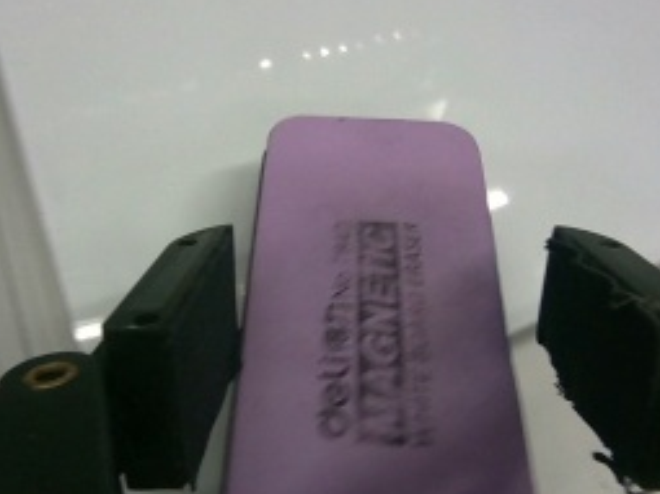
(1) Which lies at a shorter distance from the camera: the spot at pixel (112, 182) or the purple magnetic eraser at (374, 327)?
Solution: the purple magnetic eraser at (374, 327)
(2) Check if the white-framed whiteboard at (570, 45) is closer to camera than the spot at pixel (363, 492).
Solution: nope
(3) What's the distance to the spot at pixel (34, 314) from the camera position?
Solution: 14 centimeters
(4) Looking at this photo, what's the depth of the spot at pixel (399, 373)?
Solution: 9 centimeters
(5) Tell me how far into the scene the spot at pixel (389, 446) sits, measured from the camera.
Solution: 9 centimeters
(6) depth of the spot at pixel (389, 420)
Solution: 9 centimeters
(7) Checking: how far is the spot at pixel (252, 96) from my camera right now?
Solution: 18 centimeters
